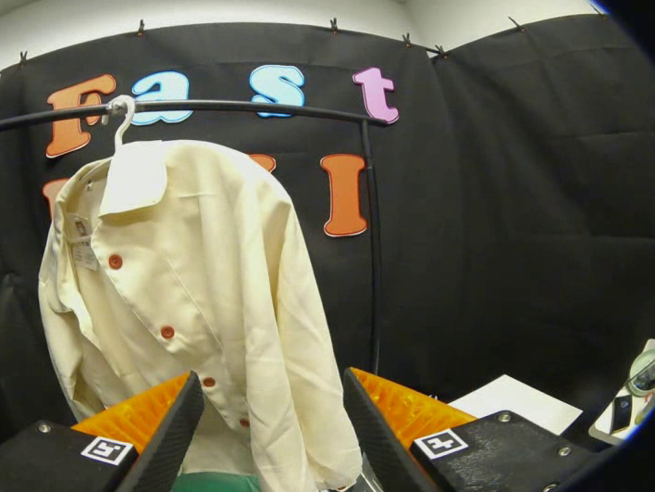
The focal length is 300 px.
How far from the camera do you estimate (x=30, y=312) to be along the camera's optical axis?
0.655 m

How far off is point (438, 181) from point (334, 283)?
2.065ft

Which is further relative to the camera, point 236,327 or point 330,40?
point 330,40

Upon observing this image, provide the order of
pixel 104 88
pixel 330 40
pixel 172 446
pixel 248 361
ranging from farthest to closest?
1. pixel 330 40
2. pixel 104 88
3. pixel 248 361
4. pixel 172 446

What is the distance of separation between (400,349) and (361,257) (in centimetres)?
50.6

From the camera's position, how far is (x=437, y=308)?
120.8 centimetres

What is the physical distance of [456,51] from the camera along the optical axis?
101.1 cm

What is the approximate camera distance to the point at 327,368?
278mm

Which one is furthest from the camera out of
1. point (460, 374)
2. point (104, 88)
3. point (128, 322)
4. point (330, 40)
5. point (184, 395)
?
point (460, 374)

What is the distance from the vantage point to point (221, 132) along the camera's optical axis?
0.875 metres

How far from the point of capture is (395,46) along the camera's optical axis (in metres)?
1.030

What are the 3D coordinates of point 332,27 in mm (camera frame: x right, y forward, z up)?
(92, 940, 1055)

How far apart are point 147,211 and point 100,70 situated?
103.0cm

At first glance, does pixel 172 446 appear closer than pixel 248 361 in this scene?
Yes

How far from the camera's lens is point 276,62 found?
2.958 ft

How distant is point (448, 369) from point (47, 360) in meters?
1.823

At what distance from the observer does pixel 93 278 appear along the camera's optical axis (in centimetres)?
33.5

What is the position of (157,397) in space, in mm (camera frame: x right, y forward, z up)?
(-70, 98, -78)

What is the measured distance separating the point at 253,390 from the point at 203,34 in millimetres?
1292

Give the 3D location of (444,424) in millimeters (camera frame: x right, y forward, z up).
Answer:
(48, 84, -73)

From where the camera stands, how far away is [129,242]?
252 mm

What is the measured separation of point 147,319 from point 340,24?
1424 millimetres

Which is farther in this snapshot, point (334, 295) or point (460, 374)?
point (460, 374)
